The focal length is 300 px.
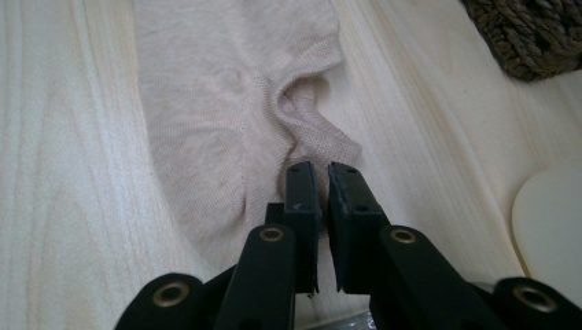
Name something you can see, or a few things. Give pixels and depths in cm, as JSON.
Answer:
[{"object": "sock", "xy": [227, 103], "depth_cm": 12.3}]

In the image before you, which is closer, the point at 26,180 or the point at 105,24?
the point at 26,180

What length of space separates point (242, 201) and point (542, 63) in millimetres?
136

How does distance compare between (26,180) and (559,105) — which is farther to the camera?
(559,105)

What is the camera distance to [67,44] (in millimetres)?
123

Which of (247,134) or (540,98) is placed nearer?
(247,134)

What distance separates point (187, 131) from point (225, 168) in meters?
0.022

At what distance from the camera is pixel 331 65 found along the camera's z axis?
13.0cm

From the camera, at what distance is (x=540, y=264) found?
10.9 cm

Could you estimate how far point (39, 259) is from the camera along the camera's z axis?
98mm

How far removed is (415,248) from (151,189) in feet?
0.295

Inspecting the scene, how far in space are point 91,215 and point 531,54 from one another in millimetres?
186

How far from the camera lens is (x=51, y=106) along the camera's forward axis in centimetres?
11.4

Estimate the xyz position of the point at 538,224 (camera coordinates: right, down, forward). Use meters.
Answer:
(0.095, 0.023, 0.113)

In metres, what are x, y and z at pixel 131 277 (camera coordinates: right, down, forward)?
(-0.053, 0.037, 0.099)

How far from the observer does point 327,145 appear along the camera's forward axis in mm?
98

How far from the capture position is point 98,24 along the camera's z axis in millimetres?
128

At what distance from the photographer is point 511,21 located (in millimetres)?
130
